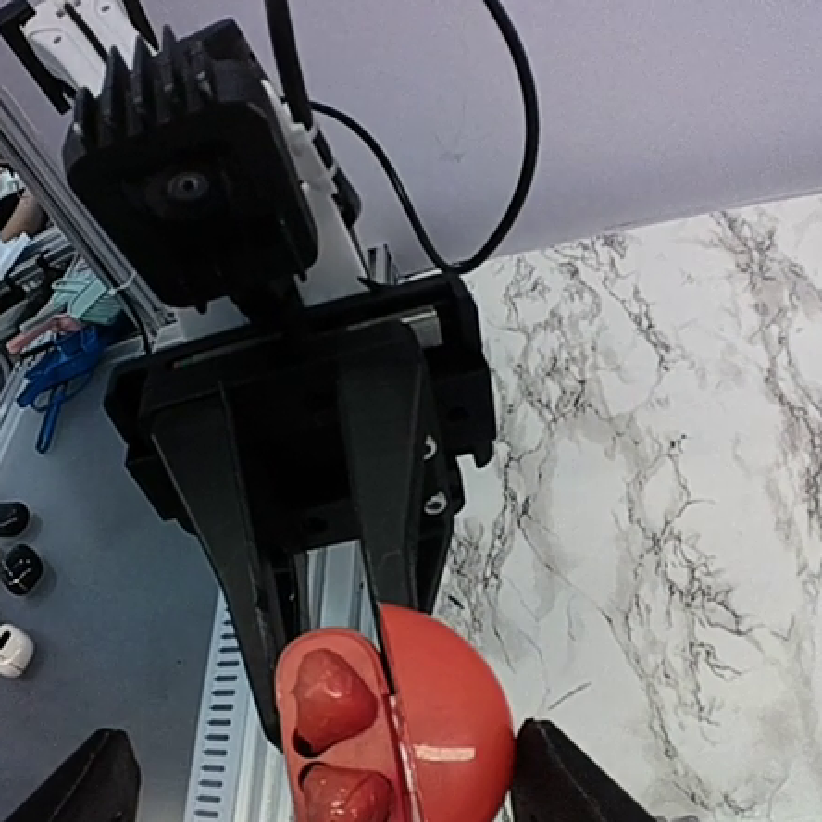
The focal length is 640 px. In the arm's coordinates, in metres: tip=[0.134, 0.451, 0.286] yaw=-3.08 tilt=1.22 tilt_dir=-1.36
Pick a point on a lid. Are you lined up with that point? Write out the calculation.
Lid: pixel (452, 704)
Where the gripper would land if lowered straight down: (335, 768)
Error right in the picture ~ 0.020 m
Error up in the picture ~ 0.007 m
Picture right, in the arm's axes = (cos(yaw), sin(yaw)) = (cos(-3.08), sin(-3.08)) = (-0.998, -0.062)
Picture up, in the arm's axes = (-sin(yaw), cos(yaw)) = (0.062, -0.998)
Move = error right * picture right + error up * picture up = 0.020 * (-0.998, -0.062) + 0.007 * (0.062, -0.998) = (-0.020, -0.008) m
New position = tip + move = (0.134, 0.451) + (-0.020, -0.008) = (0.114, 0.443) m
Length of the move = sqrt((-0.020)**2 + (-0.008)**2) = 0.022 m
Lined up (within 0.02 m)? 0.022 >= 0.02, so no
